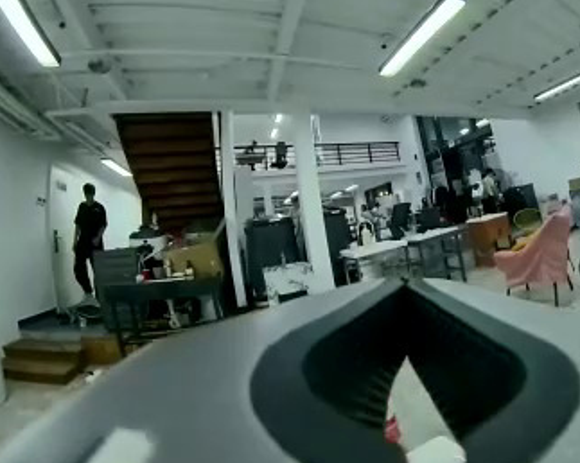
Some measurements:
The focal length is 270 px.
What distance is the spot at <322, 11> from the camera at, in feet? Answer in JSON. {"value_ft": 5.6}
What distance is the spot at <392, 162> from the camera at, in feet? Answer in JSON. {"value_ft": 15.7}
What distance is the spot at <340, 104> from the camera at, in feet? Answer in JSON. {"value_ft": 10.5}
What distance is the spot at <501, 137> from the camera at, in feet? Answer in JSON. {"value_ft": 12.8}
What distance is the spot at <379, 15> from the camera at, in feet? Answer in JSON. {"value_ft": 5.5}
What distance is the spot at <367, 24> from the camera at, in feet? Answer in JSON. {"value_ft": 6.0}
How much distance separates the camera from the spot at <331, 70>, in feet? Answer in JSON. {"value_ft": 8.7}
